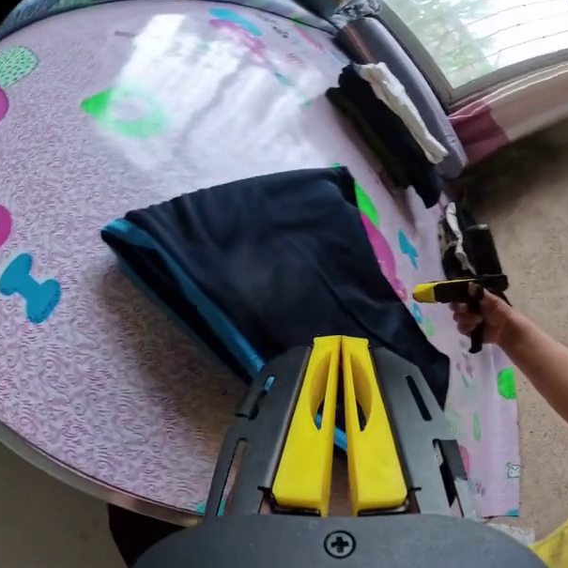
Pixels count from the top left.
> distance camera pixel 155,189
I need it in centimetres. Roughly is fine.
roughly 26 centimetres
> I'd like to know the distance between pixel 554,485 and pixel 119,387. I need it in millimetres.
roughly 1176 millimetres
